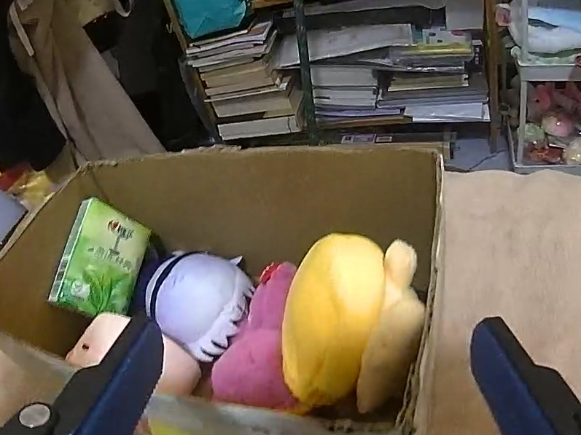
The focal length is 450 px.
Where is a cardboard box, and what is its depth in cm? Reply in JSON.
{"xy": [264, 206], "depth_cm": 26.8}
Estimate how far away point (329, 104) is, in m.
1.01
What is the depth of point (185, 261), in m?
0.28
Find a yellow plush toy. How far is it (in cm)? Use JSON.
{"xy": [353, 321], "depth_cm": 15.7}
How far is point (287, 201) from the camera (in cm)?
26.0
